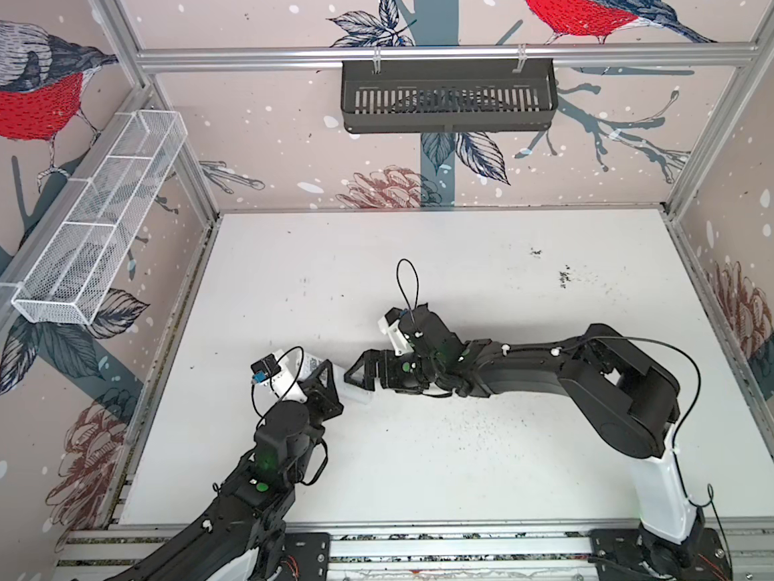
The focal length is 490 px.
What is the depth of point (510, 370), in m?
0.64
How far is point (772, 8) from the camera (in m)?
0.89
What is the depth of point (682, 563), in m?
0.65
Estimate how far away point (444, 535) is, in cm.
78.0
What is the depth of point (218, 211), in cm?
129.7
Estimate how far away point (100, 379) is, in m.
0.88
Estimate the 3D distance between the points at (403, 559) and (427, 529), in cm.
5.7
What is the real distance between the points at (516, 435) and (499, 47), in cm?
74.1
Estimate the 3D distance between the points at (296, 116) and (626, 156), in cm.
78.7
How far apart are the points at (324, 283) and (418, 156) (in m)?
0.38
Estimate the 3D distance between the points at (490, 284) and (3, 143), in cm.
88.0
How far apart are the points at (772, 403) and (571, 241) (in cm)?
50.6
